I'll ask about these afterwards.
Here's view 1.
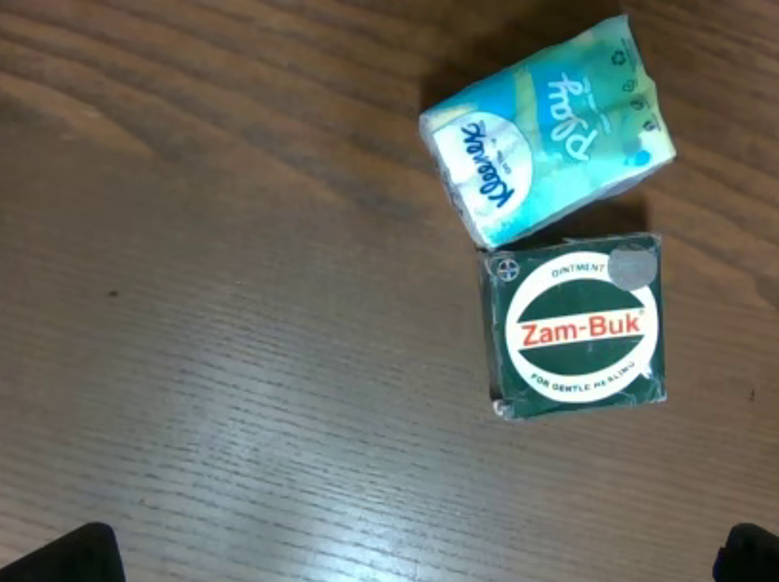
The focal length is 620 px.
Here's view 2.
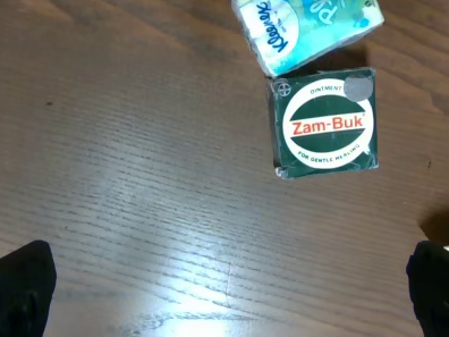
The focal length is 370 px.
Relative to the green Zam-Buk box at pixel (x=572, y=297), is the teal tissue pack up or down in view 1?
Up
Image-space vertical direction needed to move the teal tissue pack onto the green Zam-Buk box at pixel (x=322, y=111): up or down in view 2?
Down
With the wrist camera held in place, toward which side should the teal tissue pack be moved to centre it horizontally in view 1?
Left
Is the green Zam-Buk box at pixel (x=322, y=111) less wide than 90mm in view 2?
Yes
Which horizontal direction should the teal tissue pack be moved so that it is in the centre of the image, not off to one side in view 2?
Left
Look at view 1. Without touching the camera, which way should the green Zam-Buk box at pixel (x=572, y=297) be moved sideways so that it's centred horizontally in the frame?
Left
